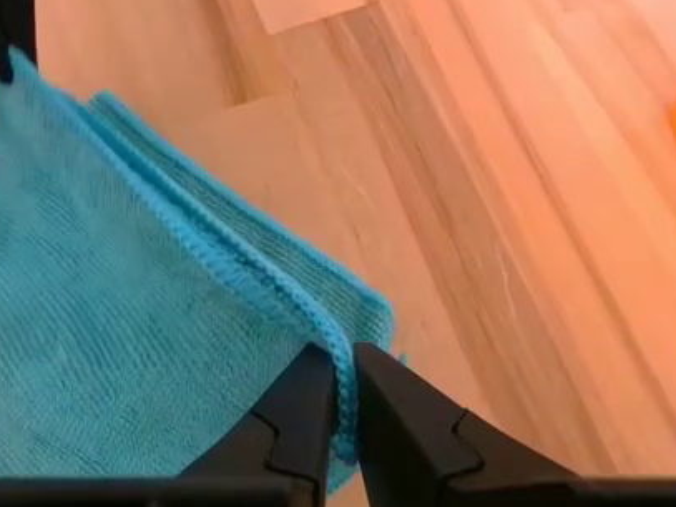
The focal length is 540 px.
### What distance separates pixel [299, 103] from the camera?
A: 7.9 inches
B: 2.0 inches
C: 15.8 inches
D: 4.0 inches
A: 7.9 inches

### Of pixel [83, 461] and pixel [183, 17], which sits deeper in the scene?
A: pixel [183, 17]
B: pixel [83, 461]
A: pixel [183, 17]

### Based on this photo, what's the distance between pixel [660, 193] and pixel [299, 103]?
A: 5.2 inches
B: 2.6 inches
A: 5.2 inches

